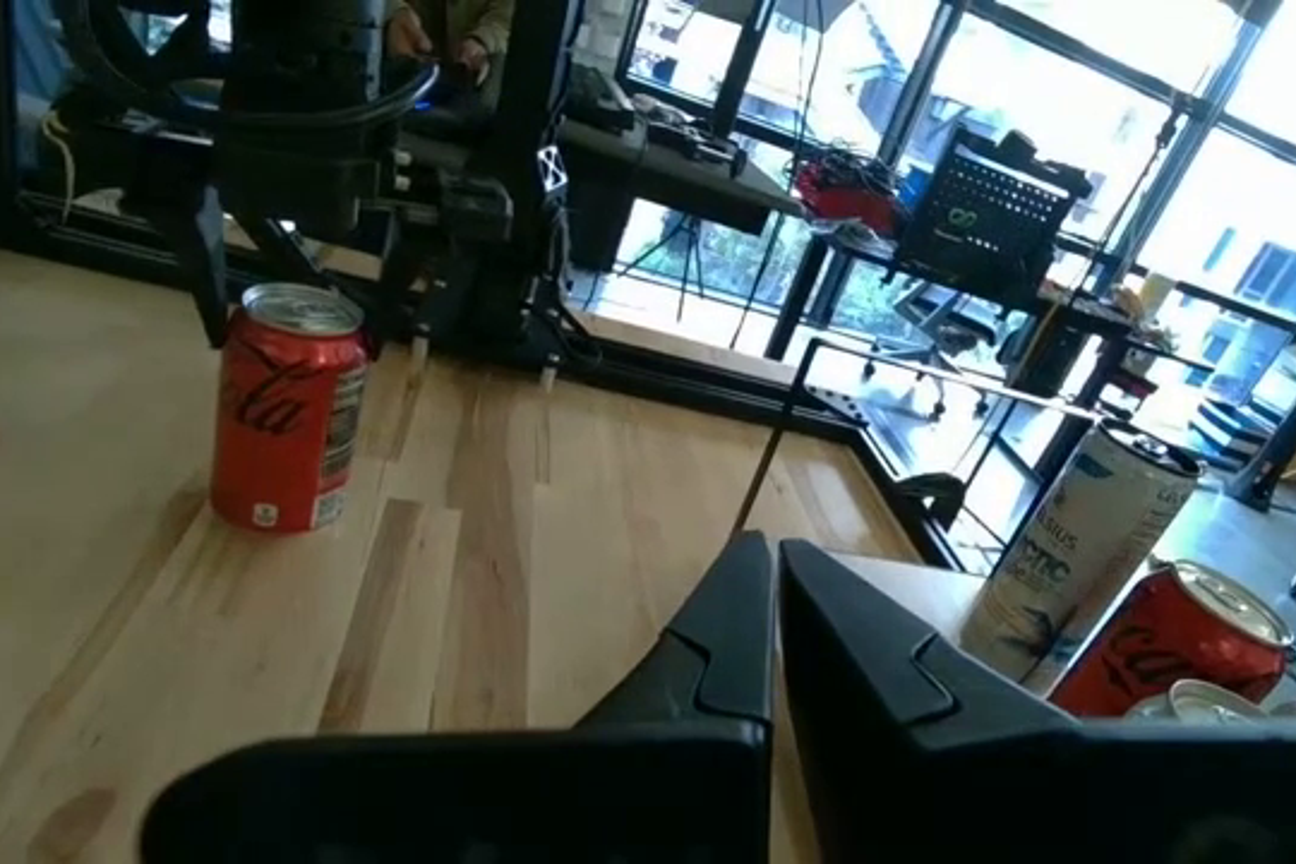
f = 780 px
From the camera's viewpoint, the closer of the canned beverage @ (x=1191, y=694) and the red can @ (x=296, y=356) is the canned beverage.
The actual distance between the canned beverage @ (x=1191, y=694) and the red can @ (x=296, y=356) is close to 39.5 centimeters.
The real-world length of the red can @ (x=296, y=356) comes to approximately 13.0 centimeters.
